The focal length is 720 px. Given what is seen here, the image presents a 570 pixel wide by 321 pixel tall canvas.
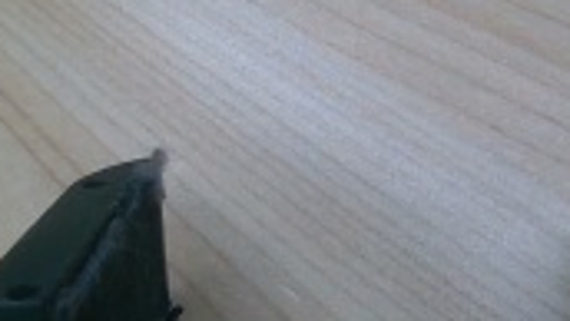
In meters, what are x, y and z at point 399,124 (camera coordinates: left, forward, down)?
(-0.026, 0.162, -0.008)

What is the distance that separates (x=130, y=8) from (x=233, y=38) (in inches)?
1.16

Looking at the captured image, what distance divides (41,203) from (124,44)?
45mm

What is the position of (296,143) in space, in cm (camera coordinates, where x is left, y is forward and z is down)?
(-0.3, 16.3, -0.4)

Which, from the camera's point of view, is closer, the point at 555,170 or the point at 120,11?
the point at 555,170

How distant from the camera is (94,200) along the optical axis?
90mm

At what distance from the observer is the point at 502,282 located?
0.142m

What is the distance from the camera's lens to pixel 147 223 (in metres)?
0.097

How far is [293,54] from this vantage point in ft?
0.575

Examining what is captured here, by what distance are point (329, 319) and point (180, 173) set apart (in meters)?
0.048

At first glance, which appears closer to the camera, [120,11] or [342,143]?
[342,143]

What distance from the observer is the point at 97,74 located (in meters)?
0.179

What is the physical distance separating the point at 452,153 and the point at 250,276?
51mm

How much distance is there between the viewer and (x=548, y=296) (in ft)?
0.459

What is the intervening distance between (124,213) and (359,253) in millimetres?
71

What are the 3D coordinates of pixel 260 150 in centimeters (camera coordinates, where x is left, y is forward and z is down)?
(0.5, 16.3, -0.2)

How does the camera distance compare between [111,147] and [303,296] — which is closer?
[303,296]

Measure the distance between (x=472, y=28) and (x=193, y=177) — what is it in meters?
0.076

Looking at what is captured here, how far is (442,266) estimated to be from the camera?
145mm

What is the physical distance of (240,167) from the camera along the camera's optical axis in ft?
0.531

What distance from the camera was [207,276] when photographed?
15.0cm
